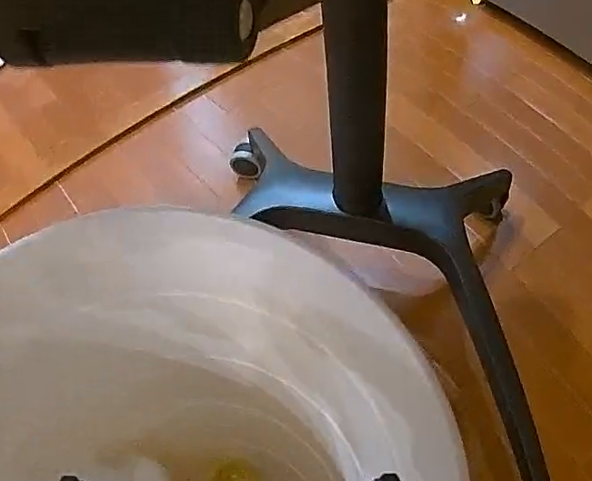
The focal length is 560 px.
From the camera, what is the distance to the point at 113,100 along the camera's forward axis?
110.5 cm

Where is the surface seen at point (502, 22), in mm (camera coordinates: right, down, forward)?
(531, -579, 1303)

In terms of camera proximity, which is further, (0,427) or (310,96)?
(310,96)

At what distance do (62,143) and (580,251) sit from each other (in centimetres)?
97.4

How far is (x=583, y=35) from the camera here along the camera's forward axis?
1135mm

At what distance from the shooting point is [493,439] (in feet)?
2.261

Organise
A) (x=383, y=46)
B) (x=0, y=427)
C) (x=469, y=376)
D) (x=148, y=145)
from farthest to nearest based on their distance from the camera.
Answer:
(x=148, y=145) > (x=469, y=376) > (x=383, y=46) > (x=0, y=427)

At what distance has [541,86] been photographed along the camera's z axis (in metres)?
1.137

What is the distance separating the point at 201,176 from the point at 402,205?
1.269 feet

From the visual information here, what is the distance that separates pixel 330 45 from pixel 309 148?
39.1cm

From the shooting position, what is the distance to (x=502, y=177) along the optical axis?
34.09 inches

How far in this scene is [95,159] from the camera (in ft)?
3.256

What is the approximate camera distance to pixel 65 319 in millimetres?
243

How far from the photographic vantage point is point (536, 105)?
1097 mm

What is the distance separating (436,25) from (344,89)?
2.654ft

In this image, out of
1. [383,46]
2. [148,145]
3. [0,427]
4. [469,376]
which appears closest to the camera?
[0,427]

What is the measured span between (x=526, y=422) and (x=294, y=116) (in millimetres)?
679

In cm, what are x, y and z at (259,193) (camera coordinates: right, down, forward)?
(-4.5, -6.1, 71.1)

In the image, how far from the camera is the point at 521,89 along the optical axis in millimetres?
1129

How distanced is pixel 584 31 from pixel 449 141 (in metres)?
0.506

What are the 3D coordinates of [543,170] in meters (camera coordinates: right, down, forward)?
(0.463, -0.148, 0.982)

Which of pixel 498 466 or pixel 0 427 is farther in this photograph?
pixel 498 466

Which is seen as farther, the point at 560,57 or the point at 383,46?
the point at 560,57
